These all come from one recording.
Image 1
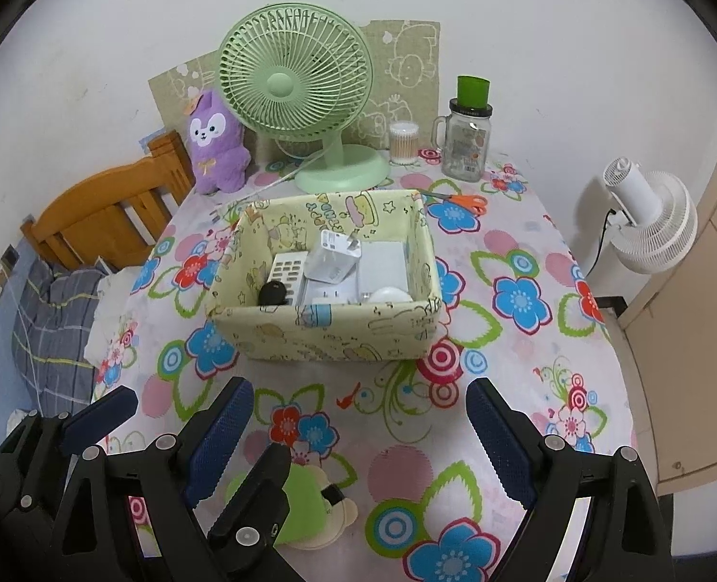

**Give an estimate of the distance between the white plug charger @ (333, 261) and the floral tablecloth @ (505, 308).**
205 millimetres

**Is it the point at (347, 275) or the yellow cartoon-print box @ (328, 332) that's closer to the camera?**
the yellow cartoon-print box @ (328, 332)

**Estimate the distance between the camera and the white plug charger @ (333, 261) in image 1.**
311 millimetres

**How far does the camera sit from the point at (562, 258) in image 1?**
354 millimetres

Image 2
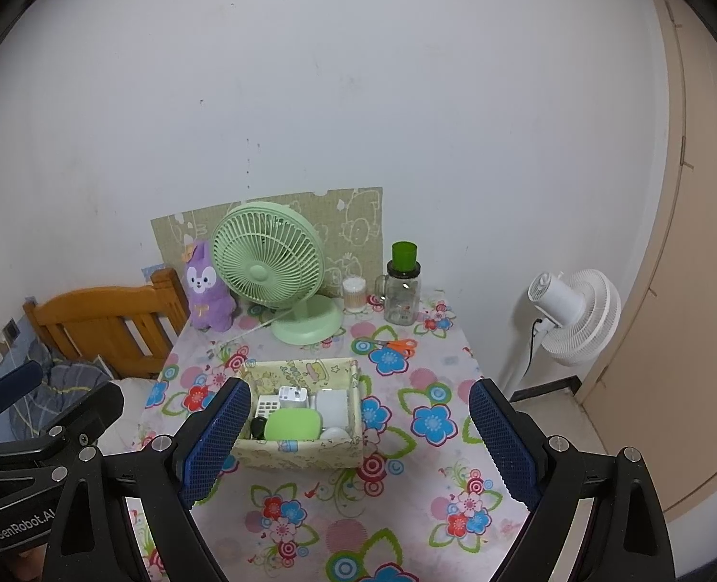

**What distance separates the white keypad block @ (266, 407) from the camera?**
466 millimetres

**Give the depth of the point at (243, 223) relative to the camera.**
443 millimetres

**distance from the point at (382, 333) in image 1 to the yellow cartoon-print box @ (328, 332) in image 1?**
44 millimetres

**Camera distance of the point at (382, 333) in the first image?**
240 millimetres

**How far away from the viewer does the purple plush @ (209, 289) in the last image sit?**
637 millimetres

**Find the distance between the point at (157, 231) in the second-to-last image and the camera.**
693 millimetres

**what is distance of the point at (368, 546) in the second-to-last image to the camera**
181 millimetres

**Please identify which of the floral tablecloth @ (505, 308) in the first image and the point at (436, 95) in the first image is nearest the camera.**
the floral tablecloth @ (505, 308) in the first image

